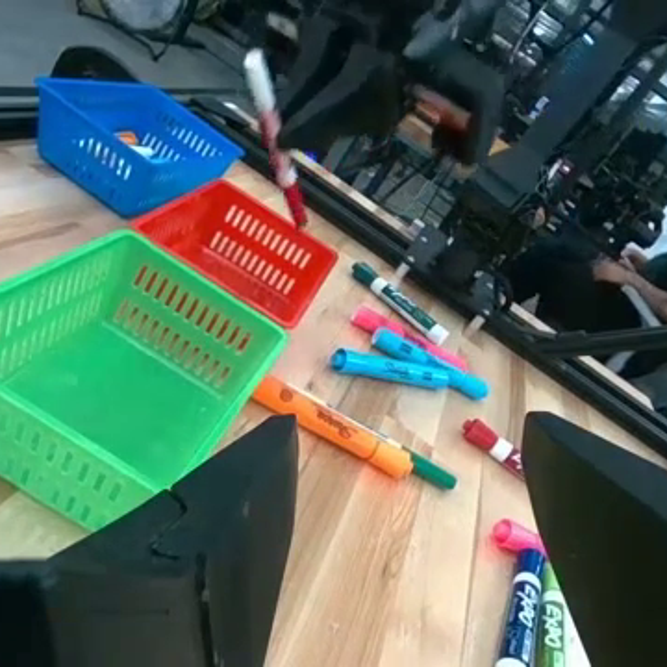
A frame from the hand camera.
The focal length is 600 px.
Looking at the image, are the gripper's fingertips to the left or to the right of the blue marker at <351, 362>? Right
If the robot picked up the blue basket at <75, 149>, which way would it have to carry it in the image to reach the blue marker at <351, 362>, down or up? Down
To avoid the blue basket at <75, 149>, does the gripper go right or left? Right
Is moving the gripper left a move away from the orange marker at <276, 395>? No
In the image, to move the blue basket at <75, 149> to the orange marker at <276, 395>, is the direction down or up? Down
